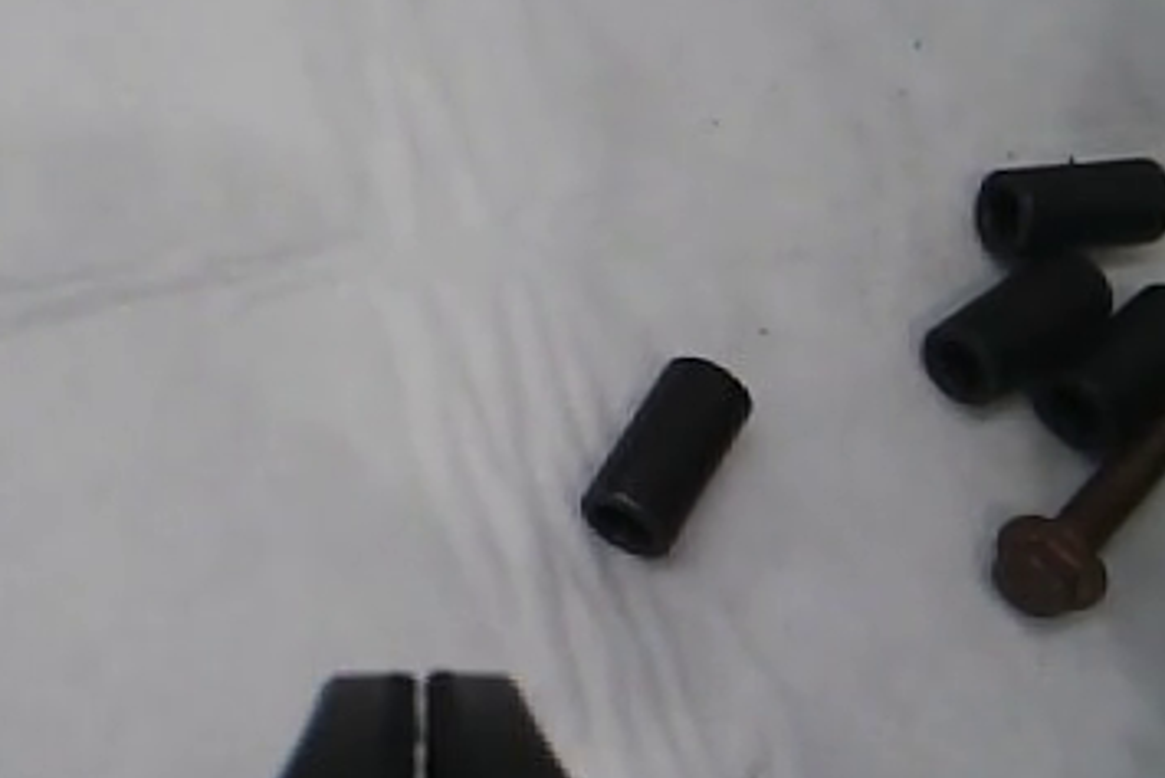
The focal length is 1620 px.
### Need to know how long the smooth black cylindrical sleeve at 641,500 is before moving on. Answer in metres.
0.037 m, roughly.

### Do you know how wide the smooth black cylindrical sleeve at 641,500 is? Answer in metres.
About 0.017 m across.

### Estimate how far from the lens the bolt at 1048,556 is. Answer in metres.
About 0.289 m.

